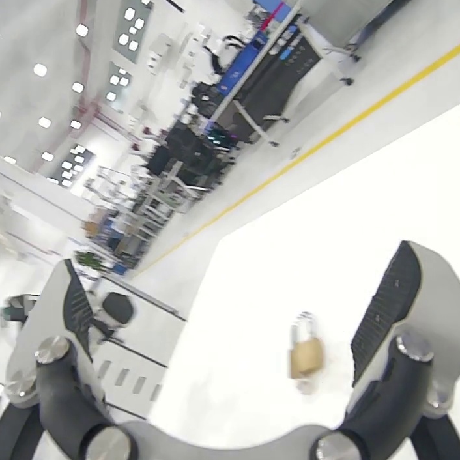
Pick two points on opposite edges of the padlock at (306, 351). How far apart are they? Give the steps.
Real size ≈ 9.2 cm
Opposite edges: (306, 312), (306, 391)
Size in the image = 391 − 312 = 79 px
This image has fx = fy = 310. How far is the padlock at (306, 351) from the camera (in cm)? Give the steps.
Depth = focal length × real size / size in the image = 310 × 9.2 / 79 = 36.1 cm
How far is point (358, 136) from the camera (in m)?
2.037
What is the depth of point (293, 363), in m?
0.342
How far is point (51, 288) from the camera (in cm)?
9.9
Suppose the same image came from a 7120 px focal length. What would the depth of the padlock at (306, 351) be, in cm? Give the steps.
Depth = focal length × real size / size in the image = 7120 × 9.2 / 79 = 829.2 cm
